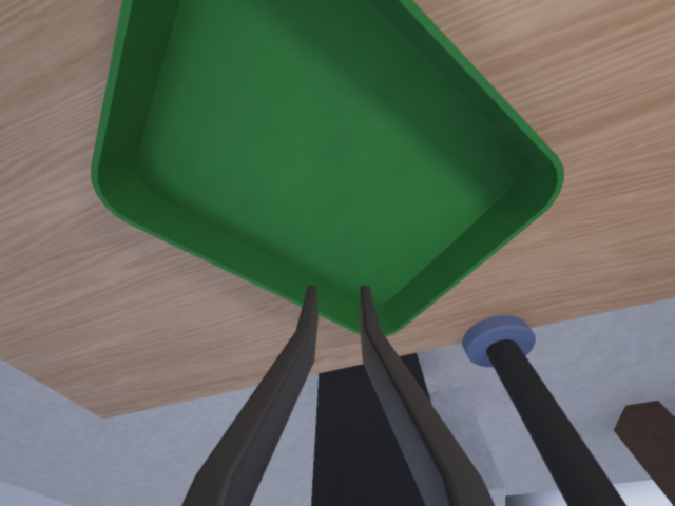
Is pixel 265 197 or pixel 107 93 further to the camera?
pixel 265 197

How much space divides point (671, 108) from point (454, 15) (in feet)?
0.666

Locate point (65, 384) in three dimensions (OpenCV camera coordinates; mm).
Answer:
(-448, 217, 437)

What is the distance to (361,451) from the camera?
127.8 centimetres

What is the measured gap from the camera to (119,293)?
0.329m

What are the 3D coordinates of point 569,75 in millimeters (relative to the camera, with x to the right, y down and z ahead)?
(181, -139, 207)

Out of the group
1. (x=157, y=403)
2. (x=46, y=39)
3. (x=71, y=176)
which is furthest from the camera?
(x=157, y=403)

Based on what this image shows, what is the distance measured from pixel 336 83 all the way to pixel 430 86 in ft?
0.242

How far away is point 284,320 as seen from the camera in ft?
1.172

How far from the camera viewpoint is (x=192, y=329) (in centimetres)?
36.6

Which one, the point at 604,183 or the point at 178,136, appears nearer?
the point at 178,136

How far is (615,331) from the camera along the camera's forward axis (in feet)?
5.081

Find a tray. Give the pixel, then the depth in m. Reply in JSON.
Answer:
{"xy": [316, 149], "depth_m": 0.233}

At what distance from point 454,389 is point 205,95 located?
2.188 metres

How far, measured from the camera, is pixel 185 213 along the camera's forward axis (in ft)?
0.863

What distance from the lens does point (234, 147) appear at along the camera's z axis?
0.232 meters

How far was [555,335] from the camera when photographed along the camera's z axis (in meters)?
1.566

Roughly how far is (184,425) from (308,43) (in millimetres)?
2780
